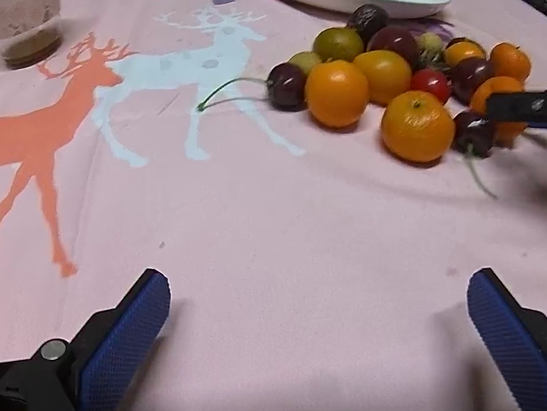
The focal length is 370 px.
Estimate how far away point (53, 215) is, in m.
0.144
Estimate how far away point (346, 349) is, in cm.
11.9
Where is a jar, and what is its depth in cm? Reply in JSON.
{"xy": [24, 39], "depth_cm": 22.5}
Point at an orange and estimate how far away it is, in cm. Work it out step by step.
Position in the image: (416, 122)
Endpoints: (390, 102), (442, 154)
Size in the image = sqrt((442 - 390)^2 + (154 - 102)^2) = 74 px
Real size ≈ 4.2 cm
Distance from the camera = focal length * real size / size in the image = 370 * 4.2 / 74 = 21.0 cm
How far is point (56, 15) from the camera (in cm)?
24.5
